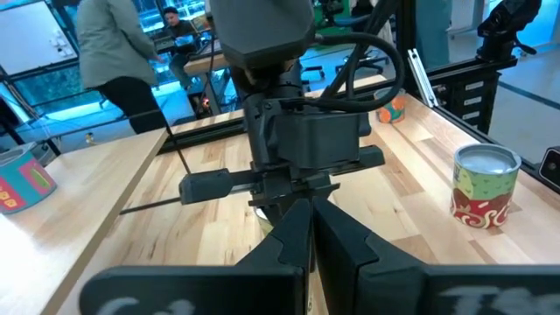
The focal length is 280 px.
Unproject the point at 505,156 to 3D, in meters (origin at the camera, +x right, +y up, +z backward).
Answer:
(0.265, 0.005, -0.335)

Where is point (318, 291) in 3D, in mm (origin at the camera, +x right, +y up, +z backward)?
(42, -153, -330)

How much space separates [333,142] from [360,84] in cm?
69.2

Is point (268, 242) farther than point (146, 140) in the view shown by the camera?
No

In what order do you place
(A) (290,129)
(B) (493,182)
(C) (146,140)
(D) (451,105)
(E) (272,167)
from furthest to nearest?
(D) (451,105) → (C) (146,140) → (B) (493,182) → (E) (272,167) → (A) (290,129)

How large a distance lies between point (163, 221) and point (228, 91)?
251.2 cm

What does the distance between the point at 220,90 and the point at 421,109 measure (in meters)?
2.014

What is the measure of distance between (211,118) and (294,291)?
0.916 m

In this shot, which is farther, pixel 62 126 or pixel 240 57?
pixel 62 126

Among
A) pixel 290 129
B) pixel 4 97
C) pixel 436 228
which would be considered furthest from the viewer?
pixel 4 97

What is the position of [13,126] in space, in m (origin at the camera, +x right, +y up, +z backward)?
(-3.348, 0.427, -3.489)

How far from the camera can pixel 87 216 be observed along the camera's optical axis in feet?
0.974

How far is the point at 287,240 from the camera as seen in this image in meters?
0.071

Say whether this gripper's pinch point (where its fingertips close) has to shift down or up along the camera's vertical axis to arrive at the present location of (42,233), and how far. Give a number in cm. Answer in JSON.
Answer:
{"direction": "down", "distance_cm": 5.6}

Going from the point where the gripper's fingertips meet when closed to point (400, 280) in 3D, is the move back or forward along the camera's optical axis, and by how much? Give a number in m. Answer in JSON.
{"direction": "back", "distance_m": 0.067}

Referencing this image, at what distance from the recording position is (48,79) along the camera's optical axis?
3.691 metres

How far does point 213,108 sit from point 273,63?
195.3 cm

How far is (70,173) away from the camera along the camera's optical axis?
406 millimetres

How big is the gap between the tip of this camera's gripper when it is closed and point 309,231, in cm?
3.2

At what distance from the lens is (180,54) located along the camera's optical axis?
3.529 meters

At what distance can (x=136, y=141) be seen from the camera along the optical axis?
458 millimetres

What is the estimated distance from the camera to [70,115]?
3832mm

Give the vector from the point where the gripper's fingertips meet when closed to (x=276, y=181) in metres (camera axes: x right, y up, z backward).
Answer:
(-0.015, 0.002, -0.119)

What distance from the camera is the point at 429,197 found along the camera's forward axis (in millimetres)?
414

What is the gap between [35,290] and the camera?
0.725 feet

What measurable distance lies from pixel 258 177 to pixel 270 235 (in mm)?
162

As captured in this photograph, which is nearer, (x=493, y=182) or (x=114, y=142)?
(x=493, y=182)
